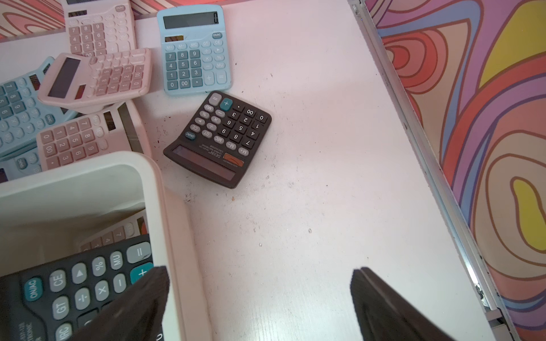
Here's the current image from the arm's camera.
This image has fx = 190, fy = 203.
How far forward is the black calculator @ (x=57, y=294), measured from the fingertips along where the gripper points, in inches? 2.3 inches
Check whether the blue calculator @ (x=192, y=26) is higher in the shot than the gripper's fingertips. yes
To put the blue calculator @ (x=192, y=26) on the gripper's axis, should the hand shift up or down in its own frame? up
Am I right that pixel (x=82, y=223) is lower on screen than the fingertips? no
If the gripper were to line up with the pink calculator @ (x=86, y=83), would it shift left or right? left
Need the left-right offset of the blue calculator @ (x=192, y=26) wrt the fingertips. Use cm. left 13.4 centimetres
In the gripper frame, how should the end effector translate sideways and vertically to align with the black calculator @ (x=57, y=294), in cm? left 21.5 centimetres, then down 10.9 centimetres
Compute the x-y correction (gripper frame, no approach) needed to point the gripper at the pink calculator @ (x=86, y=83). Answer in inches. left 11.2 inches, then up 2.7 inches
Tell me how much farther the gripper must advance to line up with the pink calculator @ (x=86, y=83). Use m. 0.263 metres
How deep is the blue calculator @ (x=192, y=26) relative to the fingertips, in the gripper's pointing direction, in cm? 36.0 centimetres
